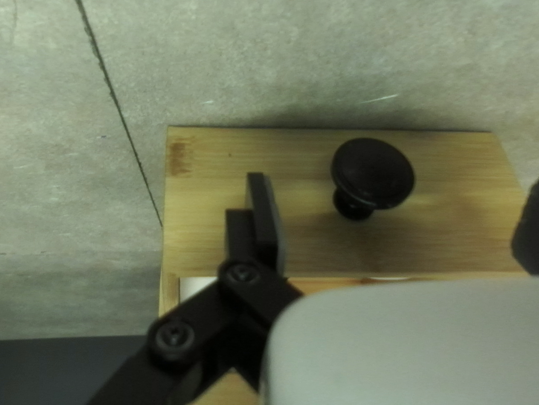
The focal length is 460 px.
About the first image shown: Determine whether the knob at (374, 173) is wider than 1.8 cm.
yes
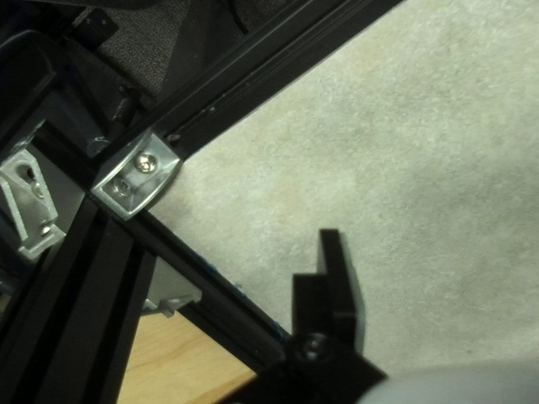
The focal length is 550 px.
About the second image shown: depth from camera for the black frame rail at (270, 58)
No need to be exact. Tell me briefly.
21 cm.
